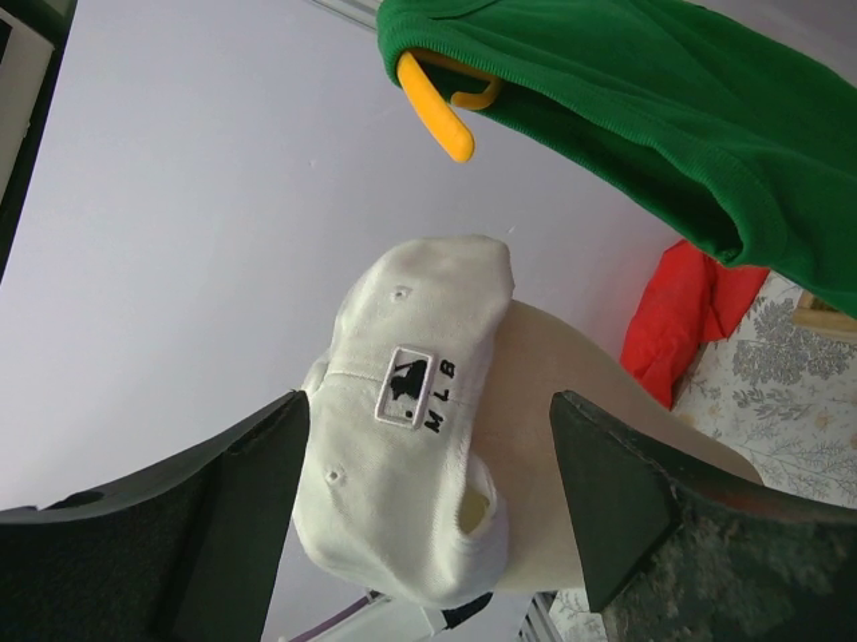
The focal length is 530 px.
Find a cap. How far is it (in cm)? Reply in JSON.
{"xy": [399, 511], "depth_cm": 20.1}
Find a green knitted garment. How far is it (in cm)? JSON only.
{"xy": [725, 130], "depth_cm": 25.5}
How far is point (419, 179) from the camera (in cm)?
76.4
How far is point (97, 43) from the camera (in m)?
0.693
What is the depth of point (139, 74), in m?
0.704
